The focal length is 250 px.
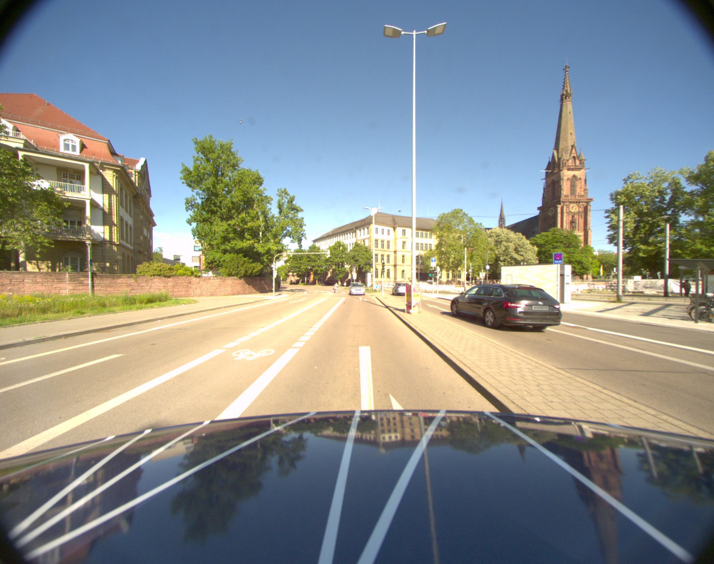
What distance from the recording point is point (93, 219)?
28888mm

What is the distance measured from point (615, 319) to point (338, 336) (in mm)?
12375

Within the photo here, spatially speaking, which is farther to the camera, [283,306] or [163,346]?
[283,306]

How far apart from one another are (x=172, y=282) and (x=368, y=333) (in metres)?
24.5

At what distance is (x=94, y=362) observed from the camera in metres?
5.69

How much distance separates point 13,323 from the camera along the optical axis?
9455mm

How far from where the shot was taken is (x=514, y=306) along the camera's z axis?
7277 millimetres

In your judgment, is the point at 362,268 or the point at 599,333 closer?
the point at 599,333

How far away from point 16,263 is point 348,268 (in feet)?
205

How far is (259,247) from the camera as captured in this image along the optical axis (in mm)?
31478

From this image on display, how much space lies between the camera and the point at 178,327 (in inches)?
404

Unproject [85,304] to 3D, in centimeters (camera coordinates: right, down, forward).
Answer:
(-1413, 104, 1298)

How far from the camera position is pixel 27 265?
2444 cm

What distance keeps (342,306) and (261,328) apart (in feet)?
27.6

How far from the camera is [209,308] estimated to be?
666 inches

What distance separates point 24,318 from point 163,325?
531 cm

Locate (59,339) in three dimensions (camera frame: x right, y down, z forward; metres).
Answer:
(-9.36, 1.71, 7.86)

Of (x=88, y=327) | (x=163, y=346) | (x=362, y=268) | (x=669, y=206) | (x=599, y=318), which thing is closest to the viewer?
(x=163, y=346)

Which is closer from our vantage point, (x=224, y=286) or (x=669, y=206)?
(x=224, y=286)

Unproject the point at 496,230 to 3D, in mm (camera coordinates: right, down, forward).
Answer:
(36640, -14343, 66556)

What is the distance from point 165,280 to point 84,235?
1457 cm

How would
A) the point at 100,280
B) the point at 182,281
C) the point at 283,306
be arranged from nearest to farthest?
1. the point at 283,306
2. the point at 100,280
3. the point at 182,281

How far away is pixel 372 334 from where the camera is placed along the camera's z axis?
7992mm
